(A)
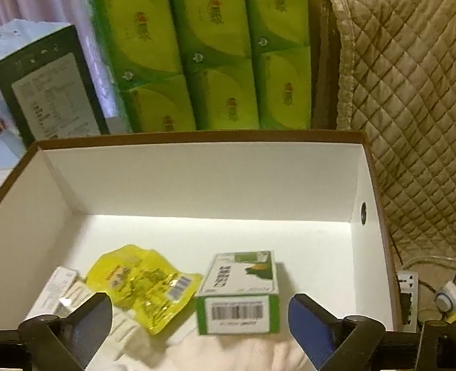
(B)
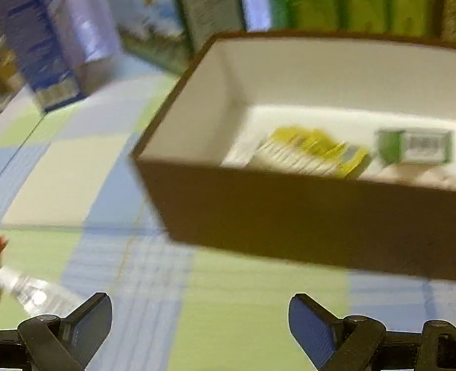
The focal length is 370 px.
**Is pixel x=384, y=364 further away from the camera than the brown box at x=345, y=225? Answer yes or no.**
no

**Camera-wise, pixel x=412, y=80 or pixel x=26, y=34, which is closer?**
pixel x=412, y=80

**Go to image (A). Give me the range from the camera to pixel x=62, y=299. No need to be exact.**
approx. 30 cm

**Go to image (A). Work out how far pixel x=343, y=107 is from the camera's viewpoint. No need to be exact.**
approx. 54 cm

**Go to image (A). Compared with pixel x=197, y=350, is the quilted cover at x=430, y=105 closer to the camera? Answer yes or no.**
no

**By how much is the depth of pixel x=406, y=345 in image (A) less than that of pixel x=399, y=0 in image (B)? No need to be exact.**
40 cm

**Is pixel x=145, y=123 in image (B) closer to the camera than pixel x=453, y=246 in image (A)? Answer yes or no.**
yes

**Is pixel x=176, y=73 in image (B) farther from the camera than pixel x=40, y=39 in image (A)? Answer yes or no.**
yes

